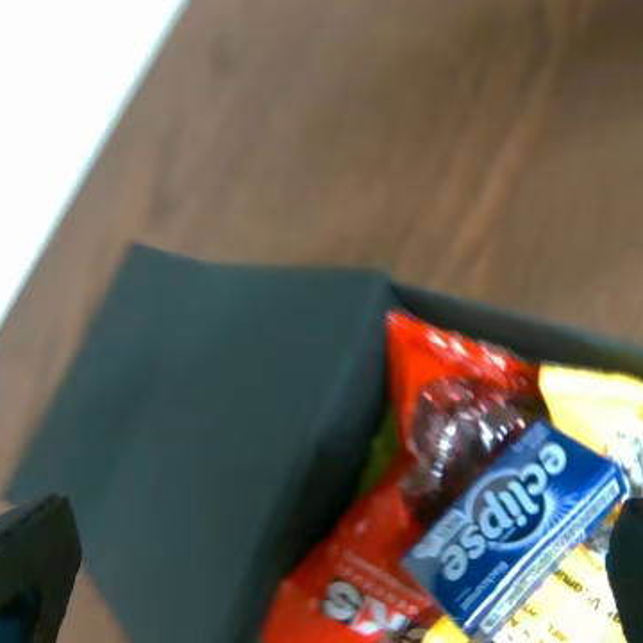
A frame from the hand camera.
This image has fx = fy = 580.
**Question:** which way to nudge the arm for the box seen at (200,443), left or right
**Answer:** left

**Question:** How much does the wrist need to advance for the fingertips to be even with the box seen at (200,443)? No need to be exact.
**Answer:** 17 cm

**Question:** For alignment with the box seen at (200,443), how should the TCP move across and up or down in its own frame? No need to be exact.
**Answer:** left 7 cm / down 12 cm

